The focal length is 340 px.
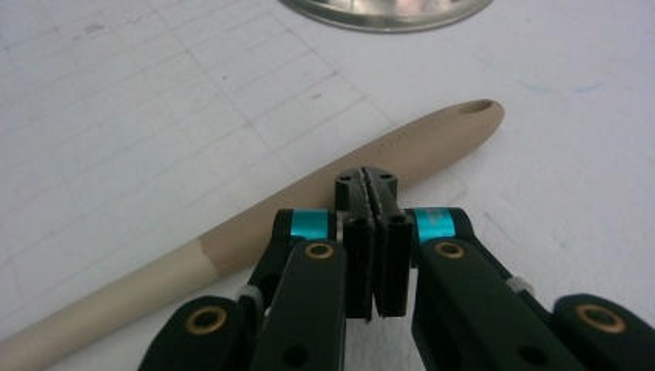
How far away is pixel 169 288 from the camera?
0.298ft

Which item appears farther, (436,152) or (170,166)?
(170,166)

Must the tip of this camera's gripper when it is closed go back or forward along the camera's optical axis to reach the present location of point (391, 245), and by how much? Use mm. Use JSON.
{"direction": "back", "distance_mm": 40}

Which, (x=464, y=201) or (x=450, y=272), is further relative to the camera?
(x=464, y=201)

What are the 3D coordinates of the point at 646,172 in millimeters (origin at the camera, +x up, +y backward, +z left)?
(5, -124, -119)

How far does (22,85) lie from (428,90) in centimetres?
18.4

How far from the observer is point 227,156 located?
13.1 cm

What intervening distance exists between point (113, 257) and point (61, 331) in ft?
0.080

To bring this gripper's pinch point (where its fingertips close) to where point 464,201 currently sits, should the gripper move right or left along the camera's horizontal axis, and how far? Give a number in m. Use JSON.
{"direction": "right", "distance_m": 0.040}

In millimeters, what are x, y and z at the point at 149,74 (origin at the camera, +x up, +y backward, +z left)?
(51, -155, 83)

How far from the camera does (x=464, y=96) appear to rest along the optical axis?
0.145 meters

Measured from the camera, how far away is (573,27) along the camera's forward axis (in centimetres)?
16.7

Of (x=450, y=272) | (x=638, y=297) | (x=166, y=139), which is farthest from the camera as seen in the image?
(x=166, y=139)

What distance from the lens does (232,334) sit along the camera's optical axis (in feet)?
0.166

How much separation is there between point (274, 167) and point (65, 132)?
3.57 inches

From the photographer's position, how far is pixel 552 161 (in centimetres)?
12.8

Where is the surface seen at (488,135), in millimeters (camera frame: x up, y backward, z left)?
(18, -122, -59)

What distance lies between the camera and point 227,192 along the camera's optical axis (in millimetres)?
123

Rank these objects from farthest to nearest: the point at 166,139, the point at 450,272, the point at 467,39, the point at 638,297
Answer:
the point at 467,39 > the point at 166,139 > the point at 638,297 > the point at 450,272

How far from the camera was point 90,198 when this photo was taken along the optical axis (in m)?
0.123

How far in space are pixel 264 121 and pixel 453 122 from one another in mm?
74

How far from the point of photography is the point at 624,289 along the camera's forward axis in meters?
0.104

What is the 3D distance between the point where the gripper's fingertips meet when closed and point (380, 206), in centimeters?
3.5

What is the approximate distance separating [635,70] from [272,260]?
0.602 feet

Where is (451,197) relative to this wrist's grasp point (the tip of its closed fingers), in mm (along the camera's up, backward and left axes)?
(2, -8, -36)

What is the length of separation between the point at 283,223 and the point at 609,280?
0.105 meters

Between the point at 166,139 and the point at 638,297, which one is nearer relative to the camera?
the point at 638,297
